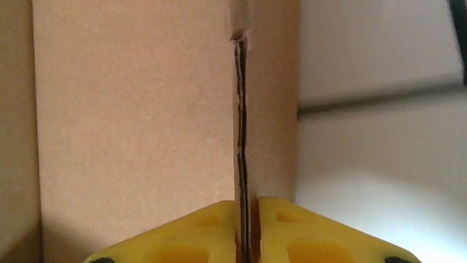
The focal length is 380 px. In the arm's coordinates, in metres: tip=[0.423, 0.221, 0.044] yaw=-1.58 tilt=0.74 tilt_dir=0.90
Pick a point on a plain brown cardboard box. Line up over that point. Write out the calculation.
Plain brown cardboard box: at (133, 52)
Spot straight below the gripper: (306, 186)
Gap right in the image: about -0.076 m
Gap up in the image: about 0.045 m
Image right, in the arm's axes = (cos(yaw), sin(yaw)) = (cos(-1.58), sin(-1.58)) = (-0.009, -1.000)
Image up, in the arm's axes = (-sin(yaw), cos(yaw)) = (1.000, -0.009)
Move = gap right * image right + gap up * image up = -0.076 * (-0.009, -1.000) + 0.045 * (1.000, -0.009) = (0.046, 0.076) m
Goal = tip + move = (0.423, 0.221) + (0.046, 0.076) = (0.469, 0.297) m
Length of the move = sqrt(0.046^2 + 0.076^2) = 0.089 m
Lined up before moving (within 0.02 m)? 0.089 >= 0.02, so no
